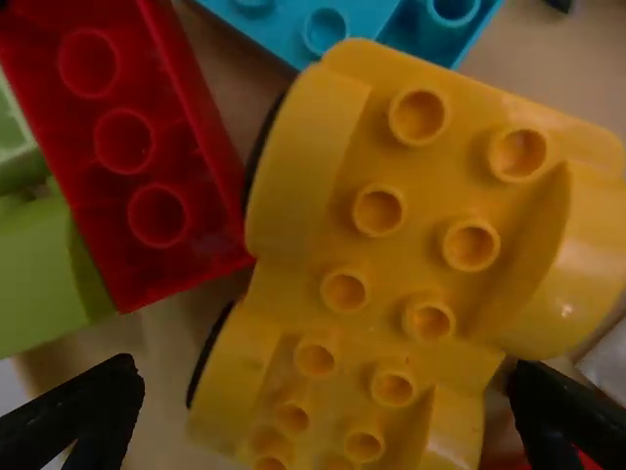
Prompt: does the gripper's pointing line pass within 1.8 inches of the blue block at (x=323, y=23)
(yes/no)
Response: no

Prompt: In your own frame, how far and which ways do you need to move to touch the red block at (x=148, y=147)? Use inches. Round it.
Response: left 1 inch, up 2 inches and forward 0 inches

